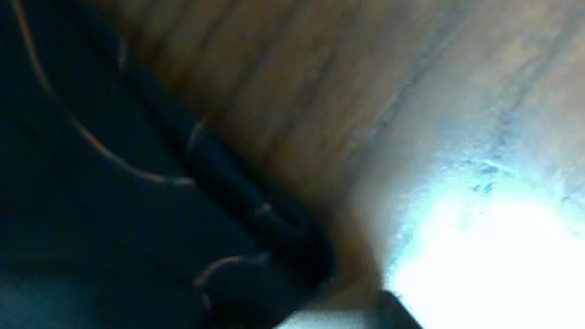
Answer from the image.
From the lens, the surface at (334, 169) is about 0.09 m away.
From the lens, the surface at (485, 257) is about 0.09 m away.
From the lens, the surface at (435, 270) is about 0.10 m away.
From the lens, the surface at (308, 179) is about 0.09 m away.
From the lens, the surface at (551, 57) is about 0.08 m away.
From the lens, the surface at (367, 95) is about 0.09 m away.
